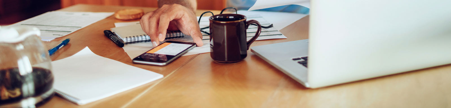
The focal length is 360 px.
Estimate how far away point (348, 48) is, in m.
0.511
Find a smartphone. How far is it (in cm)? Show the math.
Pixel: (164, 53)
Opposite edges: (133, 62), (195, 44)
Apparent span = √((195 - 133)² + (62 - 44)²) = 65 px
Physical span ≈ 12.9 cm
Distance from the camera = focal length × physical span / apparent span = 360 × 12.9 / 65 = 71.4 cm
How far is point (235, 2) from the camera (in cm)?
143.3
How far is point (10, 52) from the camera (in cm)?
46.7
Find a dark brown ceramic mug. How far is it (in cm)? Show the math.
Pixel: (230, 37)
Opposite edges: (221, 62), (238, 14)
Apparent span = √((238 - 221)² + (62 - 14)²) = 51 px
Physical span ≈ 9.2 cm
Distance from the camera = focal length × physical span / apparent span = 360 × 9.2 / 51 = 64.9 cm
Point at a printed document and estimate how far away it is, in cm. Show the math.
Pixel: (62, 22)
Opposite edges: (11, 25), (112, 14)
Apparent span = √((112 - 11)² + (25 - 14)²) = 102 px
Physical span ≈ 29.8 cm
Distance from the camera = focal length × physical span / apparent span = 360 × 29.8 / 102 = 105.2 cm
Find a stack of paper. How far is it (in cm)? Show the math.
Pixel: (95, 76)
Opposite edges: (54, 76), (162, 76)
Apparent span = 162 - 54 = 108 px
Physical span ≈ 17.9 cm
Distance from the camera = focal length × physical span / apparent span = 360 × 17.9 / 108 = 59.7 cm
